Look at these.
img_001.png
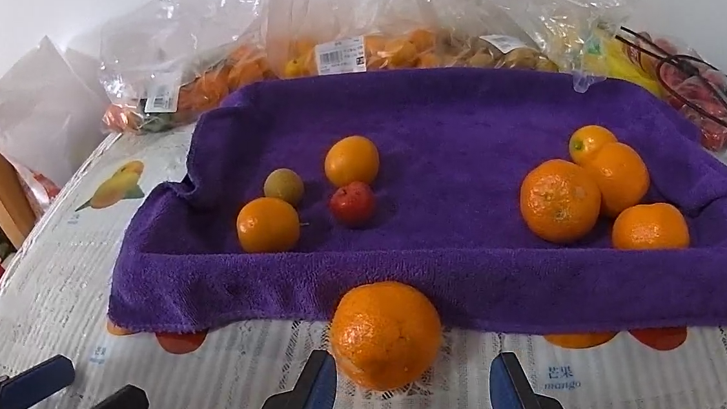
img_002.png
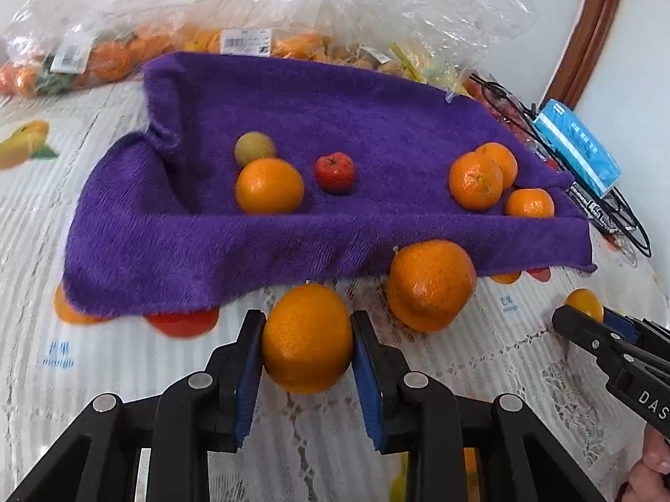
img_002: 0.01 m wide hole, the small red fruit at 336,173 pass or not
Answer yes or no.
no
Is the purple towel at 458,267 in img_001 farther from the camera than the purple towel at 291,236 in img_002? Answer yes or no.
yes
